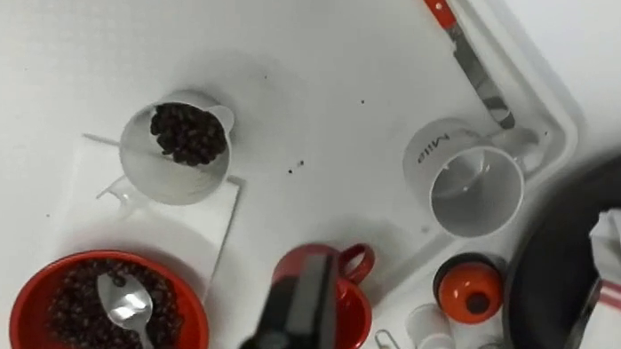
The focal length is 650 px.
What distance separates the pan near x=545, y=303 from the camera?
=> ~0.618 m
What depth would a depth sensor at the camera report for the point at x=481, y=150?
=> ~0.579 m
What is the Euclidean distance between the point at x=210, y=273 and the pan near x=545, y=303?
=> ~0.326 m
